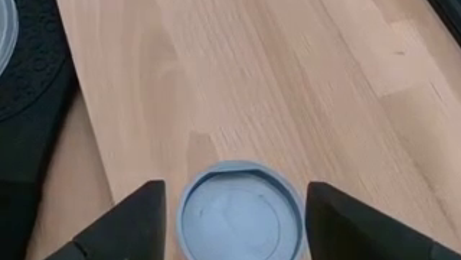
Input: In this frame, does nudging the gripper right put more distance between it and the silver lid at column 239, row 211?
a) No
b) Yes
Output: a
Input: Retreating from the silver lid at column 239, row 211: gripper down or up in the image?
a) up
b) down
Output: a
